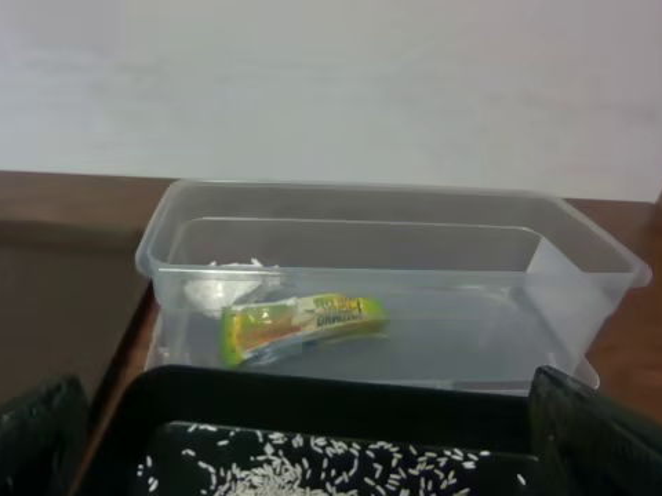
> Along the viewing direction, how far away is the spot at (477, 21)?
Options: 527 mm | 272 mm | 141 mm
527 mm
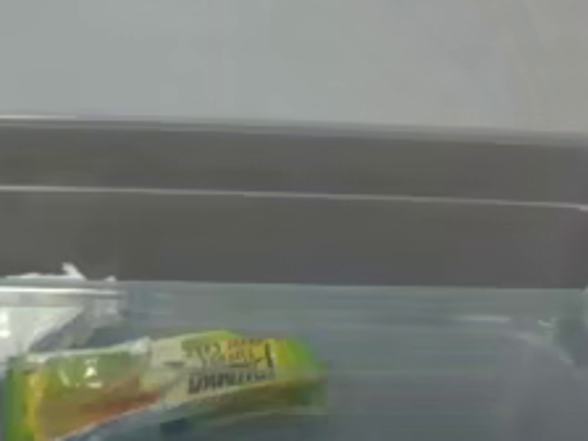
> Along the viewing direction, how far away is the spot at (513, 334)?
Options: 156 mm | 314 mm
314 mm
